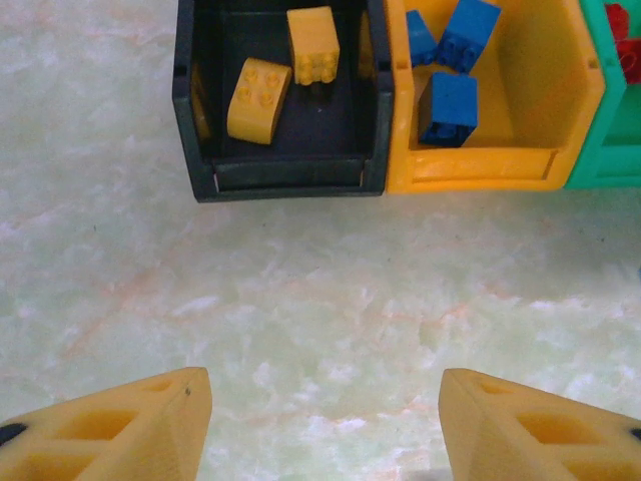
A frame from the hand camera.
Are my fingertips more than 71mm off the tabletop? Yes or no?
Yes

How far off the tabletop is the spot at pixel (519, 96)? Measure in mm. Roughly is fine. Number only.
19

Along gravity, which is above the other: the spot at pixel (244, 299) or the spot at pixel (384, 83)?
spot at pixel (384, 83)

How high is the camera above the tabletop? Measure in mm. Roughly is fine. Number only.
264

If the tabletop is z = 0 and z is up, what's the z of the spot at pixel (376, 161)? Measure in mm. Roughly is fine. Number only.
47

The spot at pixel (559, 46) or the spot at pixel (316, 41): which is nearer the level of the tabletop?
spot at pixel (316, 41)

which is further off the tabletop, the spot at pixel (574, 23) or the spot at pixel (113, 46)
spot at pixel (574, 23)

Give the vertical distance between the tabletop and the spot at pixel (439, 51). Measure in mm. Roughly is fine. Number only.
15

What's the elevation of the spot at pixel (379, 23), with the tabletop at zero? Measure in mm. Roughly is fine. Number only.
78

